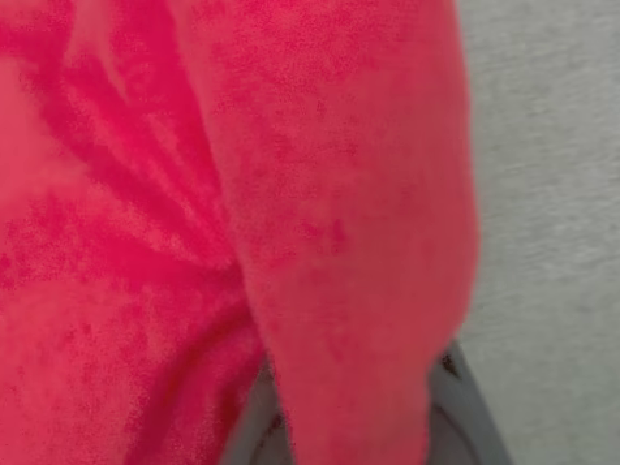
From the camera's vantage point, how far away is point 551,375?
0.509 ft

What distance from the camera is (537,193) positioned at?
0.526 feet

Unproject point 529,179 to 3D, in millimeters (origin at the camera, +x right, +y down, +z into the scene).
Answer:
(57, -14, 161)

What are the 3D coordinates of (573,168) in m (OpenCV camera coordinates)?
(0.069, -0.017, 0.161)

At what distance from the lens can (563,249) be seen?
0.159 m

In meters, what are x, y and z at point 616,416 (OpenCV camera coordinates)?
(0.079, 0.047, 0.156)

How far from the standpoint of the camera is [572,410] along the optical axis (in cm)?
15.5

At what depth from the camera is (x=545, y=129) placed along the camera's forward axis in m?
0.162

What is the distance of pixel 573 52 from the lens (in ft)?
0.538

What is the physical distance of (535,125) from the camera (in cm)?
16.2

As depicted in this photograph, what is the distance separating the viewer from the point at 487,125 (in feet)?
0.529

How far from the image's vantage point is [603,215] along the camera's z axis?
0.160 metres
